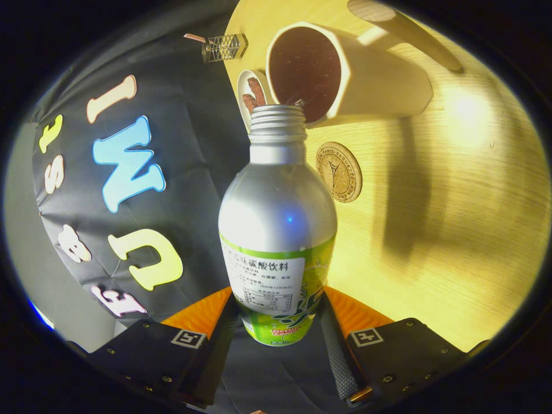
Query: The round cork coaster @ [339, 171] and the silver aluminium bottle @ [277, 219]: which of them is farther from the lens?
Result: The round cork coaster.
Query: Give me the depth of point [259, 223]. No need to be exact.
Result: 3 inches.
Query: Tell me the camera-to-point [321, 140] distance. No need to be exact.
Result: 9 inches.
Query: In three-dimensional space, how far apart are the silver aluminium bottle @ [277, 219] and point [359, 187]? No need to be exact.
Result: 7 inches.
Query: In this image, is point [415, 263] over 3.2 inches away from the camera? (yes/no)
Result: Yes.
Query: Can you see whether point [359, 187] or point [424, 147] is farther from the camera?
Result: Point [359, 187].
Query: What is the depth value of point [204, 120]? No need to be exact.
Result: 24 inches.
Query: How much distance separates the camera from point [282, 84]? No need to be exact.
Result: 4 inches.
